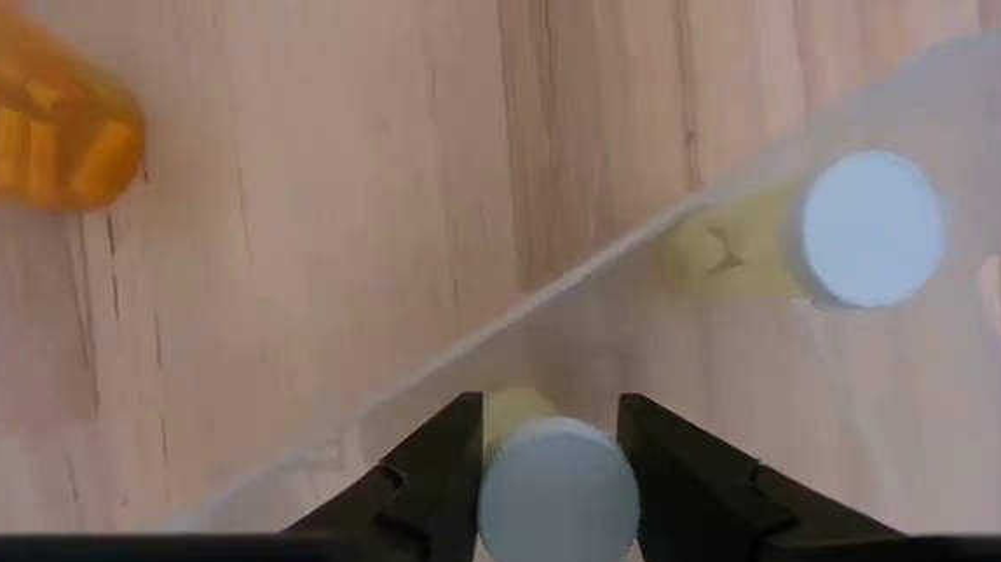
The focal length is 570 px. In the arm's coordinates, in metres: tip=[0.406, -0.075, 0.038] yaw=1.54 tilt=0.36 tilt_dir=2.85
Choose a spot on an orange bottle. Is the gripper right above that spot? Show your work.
Orange bottle: pixel (37, 114)
Going straight down, the gripper lands at: (556, 414)
Gap right in the picture ≈ -0.109 m
Gap up in the picture ≈ 0.063 m
Picture right, in the arm's axes = (cos(yaw), sin(yaw)) = (cos(1.54), sin(1.54)) = (0.031, 1.000)
Picture up, in the arm's axes = (-sin(yaw), cos(yaw)) = (-1.000, 0.031)
Move = gap right × picture right + gap up × picture up = -0.109 × (0.031, 1.000) + 0.063 × (-1.000, 0.031) = (-0.066, -0.107) m
New position = tip + move = (0.406, -0.075) + (-0.066, -0.107) = (0.340, -0.182) m
Distance to move = √((-0.066)² + (-0.107)²) = 0.126 m
Lined up (within 0.02 m)? 0.126 ≥ 0.02, so no
